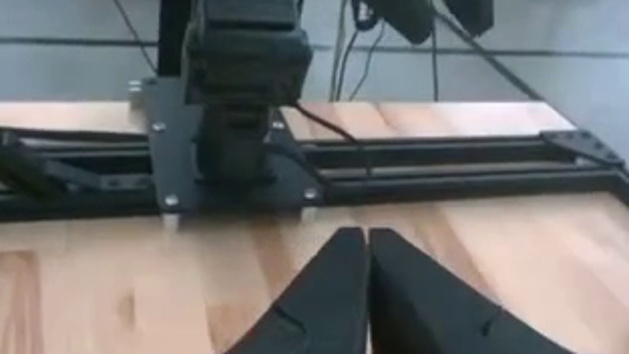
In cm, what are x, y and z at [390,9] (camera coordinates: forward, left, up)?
(24.1, -2.8, 6.3)

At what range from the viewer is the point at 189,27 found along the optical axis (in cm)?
44.7

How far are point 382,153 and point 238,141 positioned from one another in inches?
6.07

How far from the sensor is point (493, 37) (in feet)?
11.21

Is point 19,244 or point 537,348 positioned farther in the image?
point 19,244

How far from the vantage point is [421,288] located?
0.08 meters

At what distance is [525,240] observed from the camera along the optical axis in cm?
53.9

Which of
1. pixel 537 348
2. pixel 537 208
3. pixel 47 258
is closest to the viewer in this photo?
pixel 537 348

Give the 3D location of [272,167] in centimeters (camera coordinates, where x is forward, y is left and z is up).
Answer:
(52.3, 3.4, 0.8)

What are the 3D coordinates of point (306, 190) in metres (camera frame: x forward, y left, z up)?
(0.508, 0.006, -0.010)

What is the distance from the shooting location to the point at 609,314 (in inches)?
18.79

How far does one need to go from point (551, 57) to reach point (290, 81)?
3153mm

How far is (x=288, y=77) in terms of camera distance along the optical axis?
1.513 ft

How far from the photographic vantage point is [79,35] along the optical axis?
2744 mm

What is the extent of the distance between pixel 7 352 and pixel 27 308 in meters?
0.03

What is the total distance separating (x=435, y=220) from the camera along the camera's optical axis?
0.54m

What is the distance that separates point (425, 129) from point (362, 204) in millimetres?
159

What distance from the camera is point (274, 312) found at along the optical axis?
0.245ft

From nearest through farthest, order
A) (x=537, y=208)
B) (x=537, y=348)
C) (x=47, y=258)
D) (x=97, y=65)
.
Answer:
1. (x=537, y=348)
2. (x=47, y=258)
3. (x=537, y=208)
4. (x=97, y=65)

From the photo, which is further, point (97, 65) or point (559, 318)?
point (97, 65)

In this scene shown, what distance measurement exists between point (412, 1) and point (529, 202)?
395mm

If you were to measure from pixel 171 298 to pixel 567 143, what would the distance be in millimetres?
419

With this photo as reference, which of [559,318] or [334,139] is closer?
[559,318]
